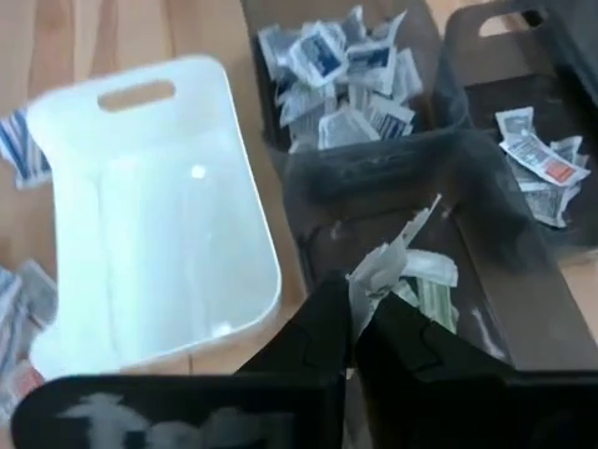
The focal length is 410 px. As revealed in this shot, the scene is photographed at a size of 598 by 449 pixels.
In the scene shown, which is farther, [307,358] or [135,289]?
[135,289]

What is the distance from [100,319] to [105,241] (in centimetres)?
6.5

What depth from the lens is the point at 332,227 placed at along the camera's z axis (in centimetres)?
31.7

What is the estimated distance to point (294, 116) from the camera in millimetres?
324

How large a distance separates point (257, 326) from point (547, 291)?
0.580ft

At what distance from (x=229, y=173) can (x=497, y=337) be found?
23.9cm

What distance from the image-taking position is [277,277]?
22.1 centimetres

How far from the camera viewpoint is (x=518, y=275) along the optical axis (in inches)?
10.10

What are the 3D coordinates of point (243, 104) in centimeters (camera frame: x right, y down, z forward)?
(-5.0, -11.0, 37.3)

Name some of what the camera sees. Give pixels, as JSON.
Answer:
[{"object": "white-grey packet", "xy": [388, 265]}]

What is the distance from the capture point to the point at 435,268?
0.283 meters

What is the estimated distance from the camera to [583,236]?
29.8 cm

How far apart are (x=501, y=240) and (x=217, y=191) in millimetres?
217

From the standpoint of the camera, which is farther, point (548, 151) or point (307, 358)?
point (548, 151)

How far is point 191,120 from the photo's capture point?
33.2cm

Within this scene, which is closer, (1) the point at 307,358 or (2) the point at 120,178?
(1) the point at 307,358

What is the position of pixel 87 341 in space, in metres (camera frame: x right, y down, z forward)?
(-0.130, 0.072, 0.255)

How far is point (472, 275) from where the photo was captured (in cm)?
29.3
